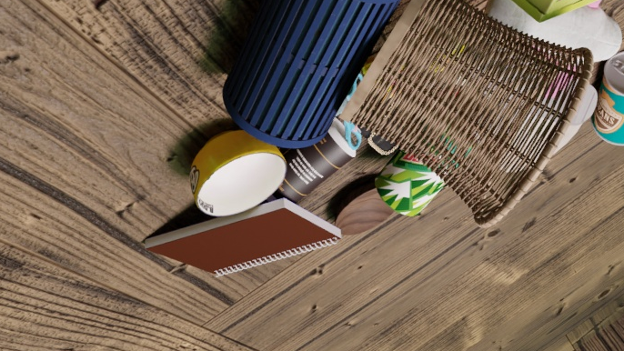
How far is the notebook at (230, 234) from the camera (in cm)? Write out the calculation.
Endpoints: (144, 245), (341, 235)
True span ≈ 27.0 cm
Span in the image = sqrt((341 - 144)^2 + (245 - 235)^2) = 197 px
Focal length ≈ 830 px
Depth = focal length * true span / span in the image = 830 * 27.0 / 197 = 113.8 cm
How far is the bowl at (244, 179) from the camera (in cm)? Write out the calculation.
Endpoints: (190, 172), (285, 172)
True span ≈ 11.8 cm
Span in the image = 285 - 190 = 95 px
Depth = focal length * true span / span in the image = 830 * 11.8 / 95 = 103.1 cm
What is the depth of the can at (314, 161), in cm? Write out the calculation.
Endpoints: (276, 193), (358, 128)
True span ≈ 13.7 cm
Span in the image = sqrt((358 - 276)^2 + (193 - 128)^2) = 105 px
Depth = focal length * true span / span in the image = 830 * 13.7 / 105 = 108.3 cm
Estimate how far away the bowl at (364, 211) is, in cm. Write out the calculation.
Endpoints: (341, 233), (384, 201)
True span ≈ 8.4 cm
Span in the image = sqrt((384 - 341)^2 + (233 - 201)^2) = 54 px
Depth = focal length * true span / span in the image = 830 * 8.4 / 54 = 129.1 cm
